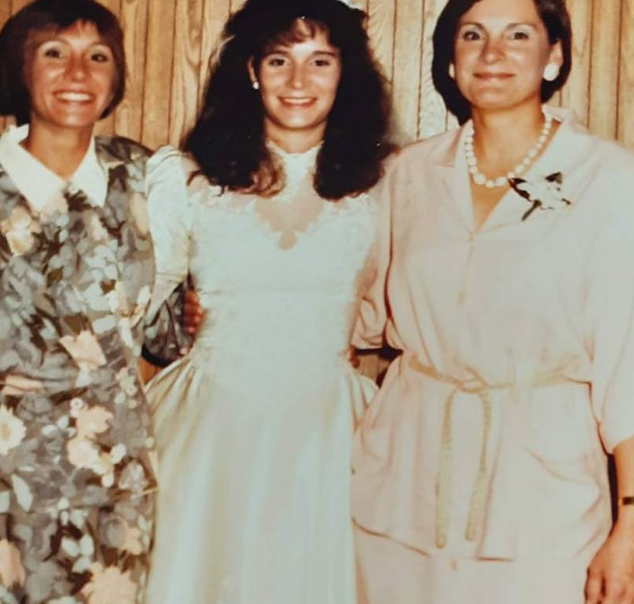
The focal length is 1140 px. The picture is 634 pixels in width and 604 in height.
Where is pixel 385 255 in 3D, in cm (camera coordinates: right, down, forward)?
(12, -8, 198)

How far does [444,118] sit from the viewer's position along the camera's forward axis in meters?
2.13

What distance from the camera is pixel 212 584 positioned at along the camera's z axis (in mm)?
1869

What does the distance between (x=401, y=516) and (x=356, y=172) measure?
0.59 metres

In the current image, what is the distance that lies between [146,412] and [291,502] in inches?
11.2

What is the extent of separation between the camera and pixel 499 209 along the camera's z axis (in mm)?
1861

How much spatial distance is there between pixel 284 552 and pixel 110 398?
383 mm

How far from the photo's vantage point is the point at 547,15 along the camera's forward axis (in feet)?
6.30

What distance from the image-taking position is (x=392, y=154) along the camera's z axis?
2.04 metres

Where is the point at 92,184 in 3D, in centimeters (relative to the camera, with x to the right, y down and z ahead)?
(-38, -20, 189)

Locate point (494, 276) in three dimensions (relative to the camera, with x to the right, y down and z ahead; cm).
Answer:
(29, -4, 185)

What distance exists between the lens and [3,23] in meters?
2.15

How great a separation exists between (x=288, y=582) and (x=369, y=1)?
1.07 m

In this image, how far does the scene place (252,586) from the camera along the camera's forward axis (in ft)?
6.10

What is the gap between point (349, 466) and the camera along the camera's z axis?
193 centimetres

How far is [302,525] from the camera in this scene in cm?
189

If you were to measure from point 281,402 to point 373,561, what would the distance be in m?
0.31

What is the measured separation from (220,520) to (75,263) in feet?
1.60
